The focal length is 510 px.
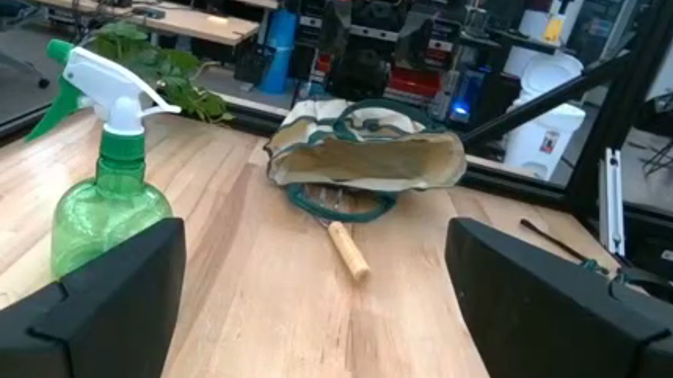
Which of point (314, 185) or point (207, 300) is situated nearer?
point (207, 300)

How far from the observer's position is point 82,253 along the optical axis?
32.6 centimetres

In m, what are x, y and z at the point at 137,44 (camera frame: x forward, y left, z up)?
(0.612, 0.254, 0.184)

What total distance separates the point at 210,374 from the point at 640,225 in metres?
0.727

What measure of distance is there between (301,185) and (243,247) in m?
0.143

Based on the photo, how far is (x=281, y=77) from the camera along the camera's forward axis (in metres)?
3.531

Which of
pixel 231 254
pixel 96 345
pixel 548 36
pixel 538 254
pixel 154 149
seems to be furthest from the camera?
pixel 548 36

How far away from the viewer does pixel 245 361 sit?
33.7 cm

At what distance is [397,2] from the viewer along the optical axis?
0.575m

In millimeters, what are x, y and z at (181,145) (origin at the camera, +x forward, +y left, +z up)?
(647, 205, 57)

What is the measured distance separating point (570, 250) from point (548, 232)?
44 millimetres

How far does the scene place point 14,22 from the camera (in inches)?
109.08

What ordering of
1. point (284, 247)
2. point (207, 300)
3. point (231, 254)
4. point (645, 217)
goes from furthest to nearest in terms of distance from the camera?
point (645, 217) > point (284, 247) > point (231, 254) > point (207, 300)

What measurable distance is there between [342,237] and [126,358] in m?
0.425

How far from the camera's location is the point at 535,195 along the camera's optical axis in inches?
31.65

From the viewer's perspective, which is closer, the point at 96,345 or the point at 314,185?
the point at 96,345

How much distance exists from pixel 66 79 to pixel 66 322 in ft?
1.011

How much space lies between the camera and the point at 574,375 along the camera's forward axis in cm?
7.5

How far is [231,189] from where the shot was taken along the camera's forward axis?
0.567 meters

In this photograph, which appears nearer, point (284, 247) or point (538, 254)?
point (538, 254)

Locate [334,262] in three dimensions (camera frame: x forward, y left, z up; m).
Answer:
(0.482, 0.003, -0.068)

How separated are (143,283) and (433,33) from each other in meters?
0.557

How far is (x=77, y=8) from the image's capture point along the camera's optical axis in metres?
2.048
